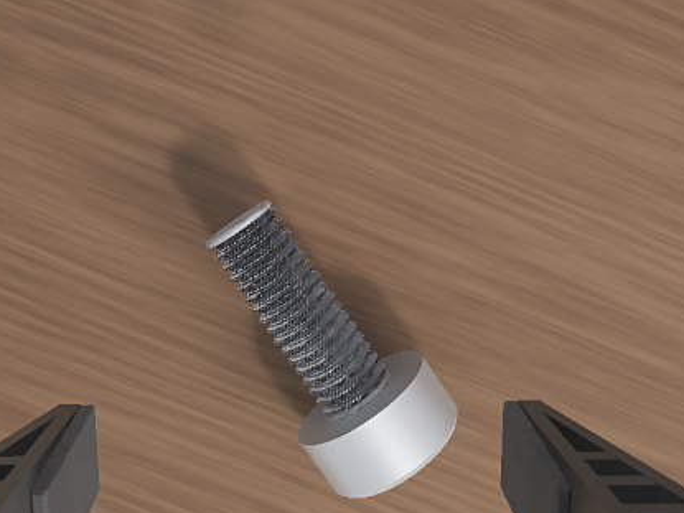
How far does the bolt @ [355, 388] lie from the point of view of this shot in cm? Leave out the unit.
=> 22.1
How far into the scene is the spot at [292, 375], counting from the camera in cm? Leave out the unit.
=> 24.9
How far is the spot at [361, 271] from where the picture was taken in cm? Leave out the unit.
=> 24.4
How far off is the spot at [548, 15] from whoever took this picture in cm? Leave out the unit.
=> 23.2
What is the depth value of the spot at [416, 180] in cm? Leave out the unit.
=> 23.9
